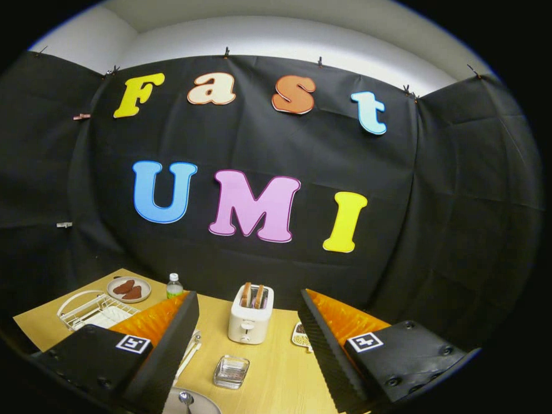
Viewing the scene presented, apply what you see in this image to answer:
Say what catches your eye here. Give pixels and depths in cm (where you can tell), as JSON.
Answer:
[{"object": "white two-slot toaster", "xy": [250, 314], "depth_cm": 49.7}, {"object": "round grey plate", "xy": [206, 413]}, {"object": "light wooden desk", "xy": [279, 379]}, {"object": "white wire dish rack", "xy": [87, 310]}, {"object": "small round plate", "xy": [137, 296], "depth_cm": 59.7}, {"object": "small square clear glass dish", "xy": [230, 371]}]

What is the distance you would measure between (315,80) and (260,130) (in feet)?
1.367

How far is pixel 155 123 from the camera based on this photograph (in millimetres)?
780

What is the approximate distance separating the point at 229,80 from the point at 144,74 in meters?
0.574

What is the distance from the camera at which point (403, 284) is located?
819 millimetres

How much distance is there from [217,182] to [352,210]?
1.928 ft

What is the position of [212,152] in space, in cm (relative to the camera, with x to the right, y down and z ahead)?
(-26.1, -26.2, 80.0)

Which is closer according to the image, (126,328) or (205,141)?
(126,328)

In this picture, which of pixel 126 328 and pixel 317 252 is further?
pixel 317 252

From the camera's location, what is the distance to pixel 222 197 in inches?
31.84

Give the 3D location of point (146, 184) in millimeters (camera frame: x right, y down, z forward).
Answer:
(-583, -125, 794)

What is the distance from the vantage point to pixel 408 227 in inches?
33.30

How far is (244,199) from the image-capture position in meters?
0.812

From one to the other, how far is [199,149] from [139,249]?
2.049 ft

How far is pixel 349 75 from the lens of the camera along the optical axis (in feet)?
2.598

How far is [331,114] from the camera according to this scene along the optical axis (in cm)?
80.4

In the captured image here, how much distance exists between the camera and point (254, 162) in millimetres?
808
